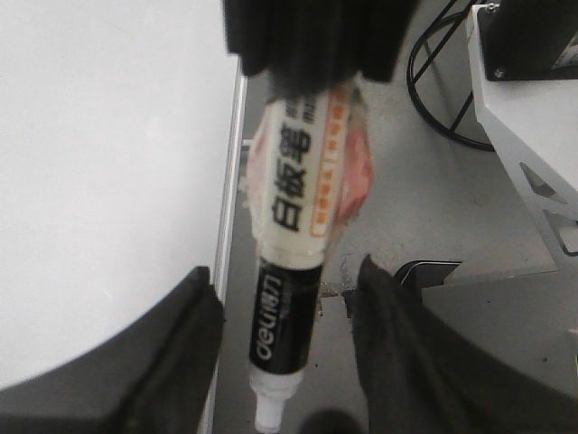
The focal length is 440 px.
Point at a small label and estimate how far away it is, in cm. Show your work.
Pixel: (285, 300)
Edges: (254, 314), (312, 322)
Size in pixels = √((312 − 254)² + (322 − 314)²) = 59 px
Real size ≈ 1.4 cm
Depth = focal length × real size / size in pixels = 440 × 1.4 / 59 = 10.4 cm
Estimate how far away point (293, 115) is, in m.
0.08
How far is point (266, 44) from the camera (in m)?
0.08
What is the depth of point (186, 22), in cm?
44.5
